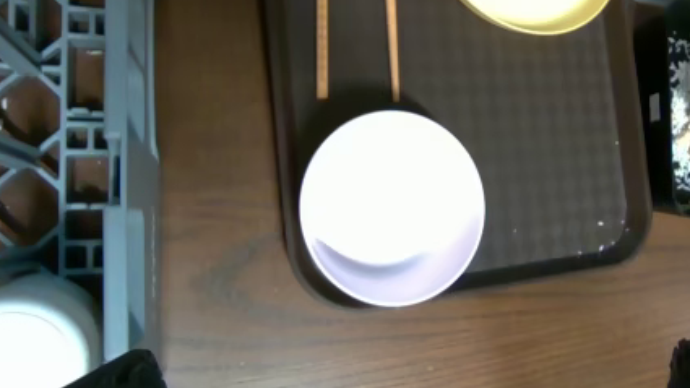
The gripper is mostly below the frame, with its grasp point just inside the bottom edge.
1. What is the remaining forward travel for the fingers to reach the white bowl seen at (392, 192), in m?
0.255 m forward.
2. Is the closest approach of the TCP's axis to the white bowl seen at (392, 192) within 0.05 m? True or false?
False
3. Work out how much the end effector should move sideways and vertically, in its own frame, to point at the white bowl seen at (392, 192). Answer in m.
0.010 m left / 0.091 m down.
